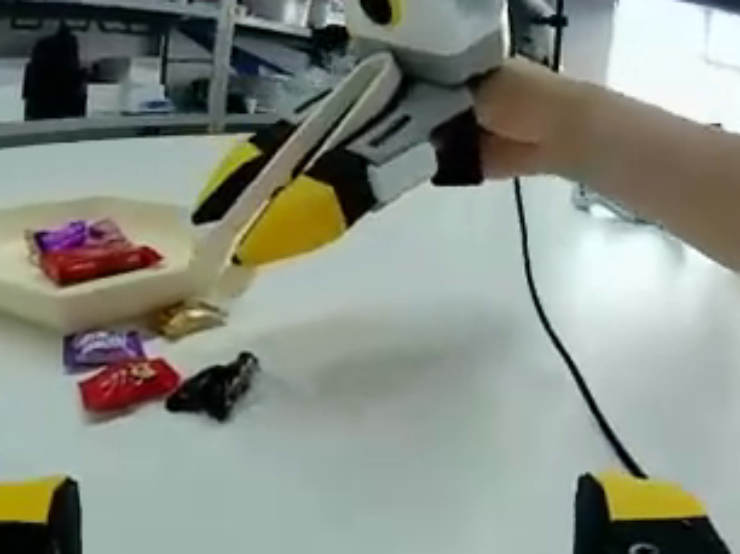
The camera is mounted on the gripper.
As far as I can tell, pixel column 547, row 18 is 202.1 cm from the camera.
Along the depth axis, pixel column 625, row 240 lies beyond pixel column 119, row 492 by 53.4 cm.
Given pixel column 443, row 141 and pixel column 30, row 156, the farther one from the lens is pixel column 30, row 156.
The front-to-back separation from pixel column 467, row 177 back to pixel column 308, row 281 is 8.5 cm.
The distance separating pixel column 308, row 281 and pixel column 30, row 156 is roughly 72.0 cm.
